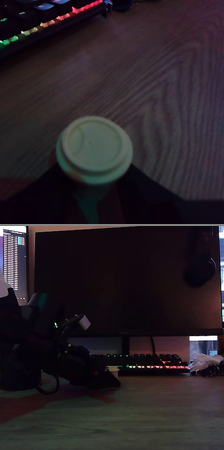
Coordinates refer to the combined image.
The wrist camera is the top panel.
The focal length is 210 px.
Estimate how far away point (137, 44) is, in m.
0.242
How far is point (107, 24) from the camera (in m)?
0.270
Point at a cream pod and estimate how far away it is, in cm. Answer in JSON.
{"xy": [94, 148], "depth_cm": 9.7}
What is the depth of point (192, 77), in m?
0.208
